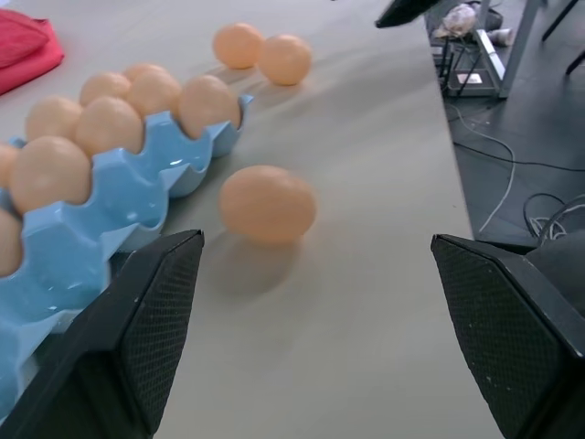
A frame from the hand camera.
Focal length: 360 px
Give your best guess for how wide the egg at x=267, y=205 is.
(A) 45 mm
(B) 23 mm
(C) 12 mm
(A)
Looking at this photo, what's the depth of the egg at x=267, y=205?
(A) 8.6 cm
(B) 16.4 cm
(B)
